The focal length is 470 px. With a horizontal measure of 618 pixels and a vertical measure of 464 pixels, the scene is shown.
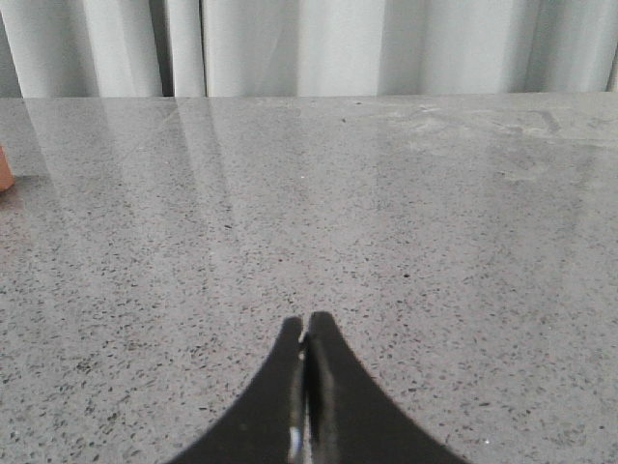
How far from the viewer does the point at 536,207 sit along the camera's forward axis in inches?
13.39

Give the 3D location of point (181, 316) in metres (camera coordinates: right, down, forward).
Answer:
(-0.063, 0.049, 0.242)

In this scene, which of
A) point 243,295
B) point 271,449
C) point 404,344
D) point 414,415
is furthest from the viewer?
point 243,295

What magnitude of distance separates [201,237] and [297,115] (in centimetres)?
28.8

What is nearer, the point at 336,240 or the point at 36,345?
the point at 36,345

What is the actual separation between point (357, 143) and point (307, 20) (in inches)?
8.78

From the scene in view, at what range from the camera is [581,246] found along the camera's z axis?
29.2cm

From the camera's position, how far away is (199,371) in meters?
0.21

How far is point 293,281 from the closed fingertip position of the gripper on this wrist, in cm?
15.0

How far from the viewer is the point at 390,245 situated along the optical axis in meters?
0.30

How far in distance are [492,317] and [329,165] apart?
0.715ft

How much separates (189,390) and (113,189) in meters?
0.23

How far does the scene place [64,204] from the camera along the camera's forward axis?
1.182ft

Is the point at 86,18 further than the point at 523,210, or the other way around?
the point at 86,18

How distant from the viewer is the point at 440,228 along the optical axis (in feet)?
1.03

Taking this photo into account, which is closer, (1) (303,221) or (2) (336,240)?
(2) (336,240)

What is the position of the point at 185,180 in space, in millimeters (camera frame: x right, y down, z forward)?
(-100, -34, 397)

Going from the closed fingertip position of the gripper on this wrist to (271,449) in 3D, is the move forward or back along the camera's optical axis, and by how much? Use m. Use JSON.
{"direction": "back", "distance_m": 0.053}

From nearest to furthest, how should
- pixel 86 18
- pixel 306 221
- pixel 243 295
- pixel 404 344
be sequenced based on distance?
pixel 404 344
pixel 243 295
pixel 306 221
pixel 86 18

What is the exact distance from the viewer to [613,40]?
23.33 inches

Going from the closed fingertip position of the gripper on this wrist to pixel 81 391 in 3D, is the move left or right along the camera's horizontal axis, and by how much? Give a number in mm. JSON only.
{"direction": "left", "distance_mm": 97}

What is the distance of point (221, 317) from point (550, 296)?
0.17 metres

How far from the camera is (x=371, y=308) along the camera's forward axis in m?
0.24

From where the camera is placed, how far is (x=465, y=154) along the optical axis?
437mm

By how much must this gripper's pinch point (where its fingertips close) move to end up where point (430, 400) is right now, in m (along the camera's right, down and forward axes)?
(0.047, 0.041, 0.077)

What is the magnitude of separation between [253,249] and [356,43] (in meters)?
0.40

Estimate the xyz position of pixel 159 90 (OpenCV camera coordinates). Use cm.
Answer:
(-20.0, -17.9, 65.5)
